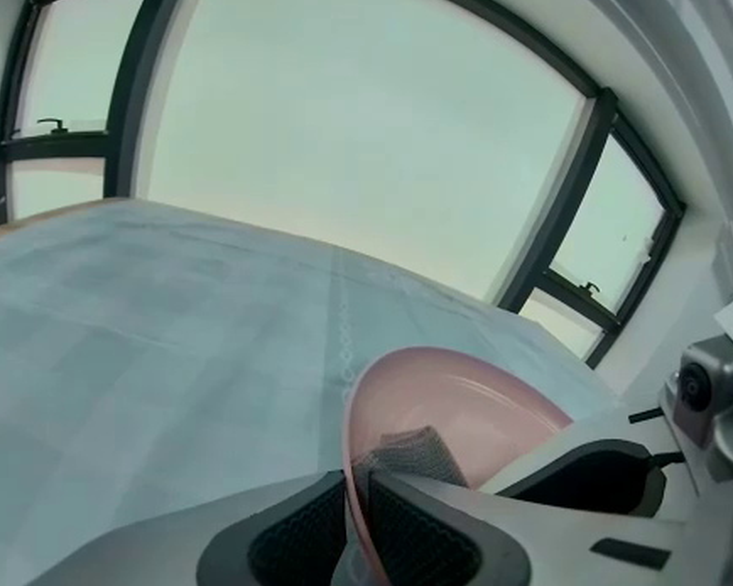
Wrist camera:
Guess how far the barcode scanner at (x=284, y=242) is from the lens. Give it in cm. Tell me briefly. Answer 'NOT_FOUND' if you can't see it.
NOT_FOUND
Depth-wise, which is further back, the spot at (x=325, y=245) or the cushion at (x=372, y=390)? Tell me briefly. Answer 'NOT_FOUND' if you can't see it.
NOT_FOUND
Point to the plate, then give the depth in cm. Answer 'NOT_FOUND' if you can't see it.
(x=470, y=401), 21 cm
Of the two, the spot at (x=419, y=141) and the cloth at (x=412, y=455), which one is farther back? Tell me briefly. Answer 'NOT_FOUND' if you can't see it.
The spot at (x=419, y=141) is the more distant one.
